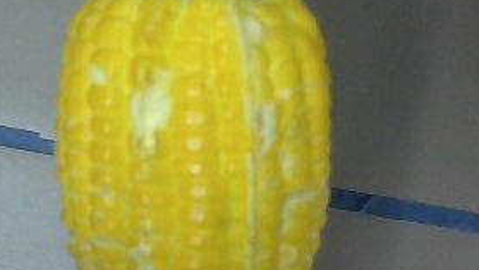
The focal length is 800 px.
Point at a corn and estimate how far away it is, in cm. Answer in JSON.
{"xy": [196, 124], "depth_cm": 13.6}
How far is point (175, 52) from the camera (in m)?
0.139
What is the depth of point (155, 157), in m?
0.137
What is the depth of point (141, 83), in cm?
13.9
